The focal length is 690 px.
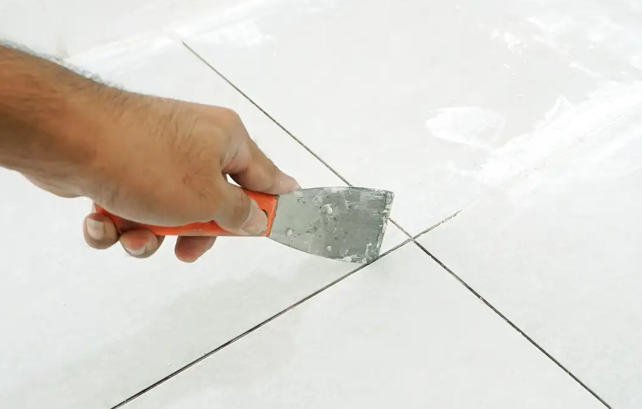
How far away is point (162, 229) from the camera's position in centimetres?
60

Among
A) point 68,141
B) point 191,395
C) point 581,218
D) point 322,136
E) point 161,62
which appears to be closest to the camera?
point 68,141

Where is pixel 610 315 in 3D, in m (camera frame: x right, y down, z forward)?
(0.28, 0.11, 0.68)

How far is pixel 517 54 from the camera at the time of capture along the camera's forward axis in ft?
3.39

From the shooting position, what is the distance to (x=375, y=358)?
67cm

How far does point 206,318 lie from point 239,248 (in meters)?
0.11

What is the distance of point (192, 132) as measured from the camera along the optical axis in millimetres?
554

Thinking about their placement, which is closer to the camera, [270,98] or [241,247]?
[241,247]

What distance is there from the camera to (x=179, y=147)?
540 mm

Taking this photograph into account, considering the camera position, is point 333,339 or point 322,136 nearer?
point 333,339

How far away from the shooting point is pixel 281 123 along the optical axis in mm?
963

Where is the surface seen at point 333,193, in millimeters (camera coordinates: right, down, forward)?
(12, -11, 673)

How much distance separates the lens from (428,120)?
93 centimetres

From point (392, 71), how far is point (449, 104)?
117 mm

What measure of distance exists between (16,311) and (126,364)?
153mm

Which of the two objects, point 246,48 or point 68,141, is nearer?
point 68,141

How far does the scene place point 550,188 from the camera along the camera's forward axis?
0.82 metres

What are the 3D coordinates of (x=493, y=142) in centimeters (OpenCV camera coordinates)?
(22, -8, 89)

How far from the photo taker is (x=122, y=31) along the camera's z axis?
1154 millimetres

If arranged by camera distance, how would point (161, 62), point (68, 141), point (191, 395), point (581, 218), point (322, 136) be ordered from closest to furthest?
point (68, 141) < point (191, 395) < point (581, 218) < point (322, 136) < point (161, 62)

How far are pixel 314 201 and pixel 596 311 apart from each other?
0.98 ft

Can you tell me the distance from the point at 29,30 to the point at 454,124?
0.67 metres

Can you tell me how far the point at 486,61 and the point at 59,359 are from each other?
2.33 feet
